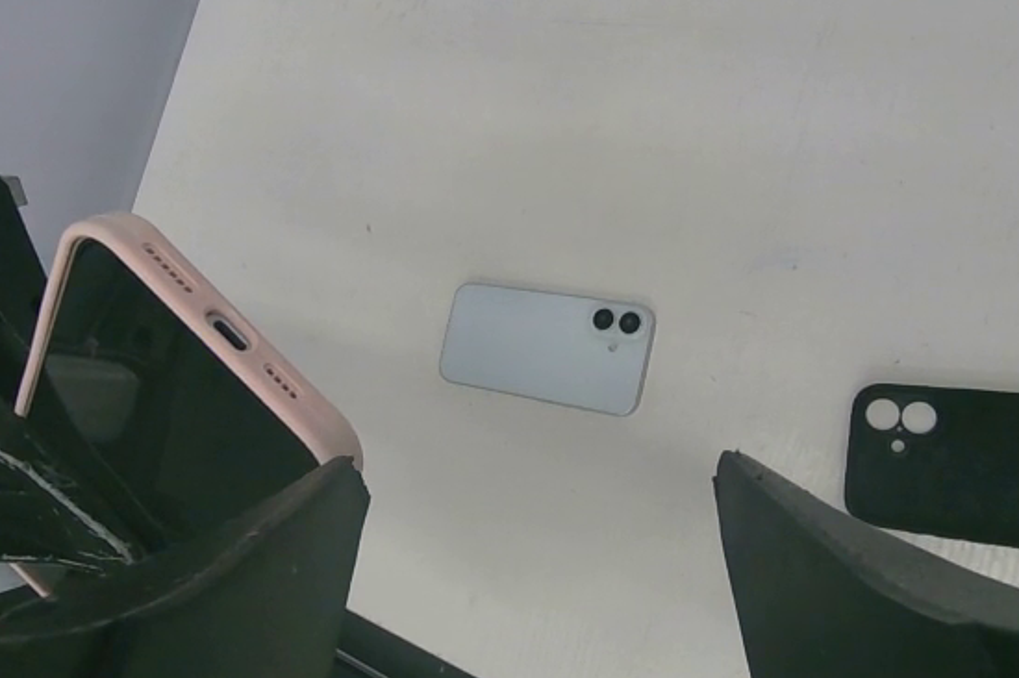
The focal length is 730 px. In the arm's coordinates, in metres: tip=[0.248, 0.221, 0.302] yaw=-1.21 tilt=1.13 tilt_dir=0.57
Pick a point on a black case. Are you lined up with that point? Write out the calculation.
Black case: pixel (997, 469)
Going straight down, the gripper lands at: (756, 507)
Offset right in the image ≈ 0.118 m
Offset up in the image ≈ 0.016 m
Image right, in the arm's axes = (cos(yaw), sin(yaw)) = (cos(-1.21), sin(-1.21)) = (0.353, -0.936)
Image up, in the arm's axes = (-sin(yaw), cos(yaw)) = (0.936, 0.353)
Move = offset right × image right + offset up × image up = 0.118 × (0.353, -0.936) + 0.016 × (0.936, 0.353) = (0.057, -0.105) m
Goal = tip + move = (0.248, 0.221) + (0.057, -0.105) = (0.305, 0.116) m
Length of the move = √(0.057² + (-0.105)²) = 0.119 m
Lined up (within 0.02 m)? 0.119 ≥ 0.02, so no
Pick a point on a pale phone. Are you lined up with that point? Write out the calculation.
Pale phone: pixel (549, 347)
Going straight down, the gripper lands at: (756, 507)
Offset right in the image ≈ -0.124 m
Offset up in the image ≈ 0.105 m
Image right, in the arm's axes = (cos(yaw), sin(yaw)) = (cos(-1.21), sin(-1.21)) = (0.353, -0.936)
Image up, in the arm's axes = (-sin(yaw), cos(yaw)) = (0.936, 0.353)
Move = offset right × image right + offset up × image up = -0.124 × (0.353, -0.936) + 0.105 × (0.936, 0.353) = (0.055, 0.153) m
Goal = tip + move = (0.248, 0.221) + (0.055, 0.153) = (0.303, 0.374) m
Length of the move = √(0.055² + 0.153²) = 0.163 m
Lined up (within 0.02 m)? 0.163 ≥ 0.02, so no
